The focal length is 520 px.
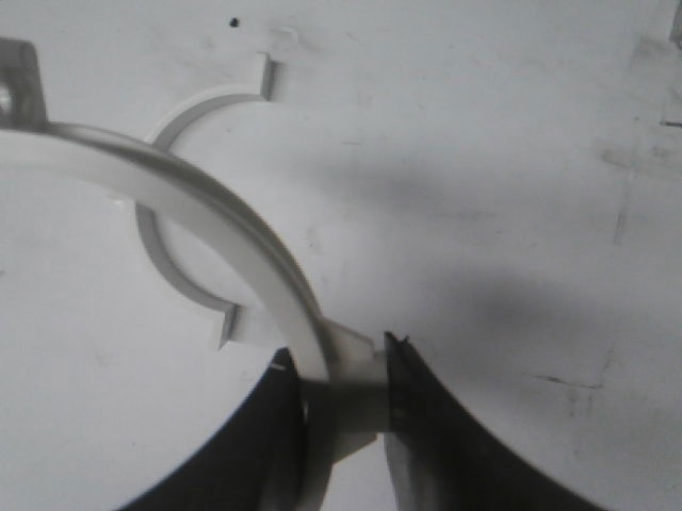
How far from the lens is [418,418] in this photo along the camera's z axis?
0.277ft

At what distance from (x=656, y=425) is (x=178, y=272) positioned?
0.271 m

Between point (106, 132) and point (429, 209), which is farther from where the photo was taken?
point (429, 209)

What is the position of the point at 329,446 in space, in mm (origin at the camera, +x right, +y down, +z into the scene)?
(-2, 40, 103)

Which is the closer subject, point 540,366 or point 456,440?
point 456,440

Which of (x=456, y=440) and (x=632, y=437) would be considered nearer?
(x=456, y=440)

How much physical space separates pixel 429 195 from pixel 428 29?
0.085 meters

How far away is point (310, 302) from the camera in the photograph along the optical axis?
10.2 cm

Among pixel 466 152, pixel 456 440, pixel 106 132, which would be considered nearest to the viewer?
pixel 456 440

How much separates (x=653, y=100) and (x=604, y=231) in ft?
0.231

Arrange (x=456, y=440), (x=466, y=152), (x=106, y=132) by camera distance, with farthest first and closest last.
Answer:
(x=466, y=152) → (x=106, y=132) → (x=456, y=440)

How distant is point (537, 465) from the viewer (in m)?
0.288

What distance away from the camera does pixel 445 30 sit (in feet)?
0.895

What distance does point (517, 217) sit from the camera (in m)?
0.278

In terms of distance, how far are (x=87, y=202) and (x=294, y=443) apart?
0.242m

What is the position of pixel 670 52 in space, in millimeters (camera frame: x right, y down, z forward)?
(169, -97, 268)

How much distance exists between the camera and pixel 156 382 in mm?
294

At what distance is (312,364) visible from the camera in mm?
101

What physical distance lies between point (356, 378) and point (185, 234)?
202mm

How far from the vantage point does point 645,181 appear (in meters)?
0.273

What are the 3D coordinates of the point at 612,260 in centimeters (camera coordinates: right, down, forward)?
(14.4, 0.9, 27.7)

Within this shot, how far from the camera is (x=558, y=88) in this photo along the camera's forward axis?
0.272 metres

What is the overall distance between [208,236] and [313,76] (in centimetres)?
20.4
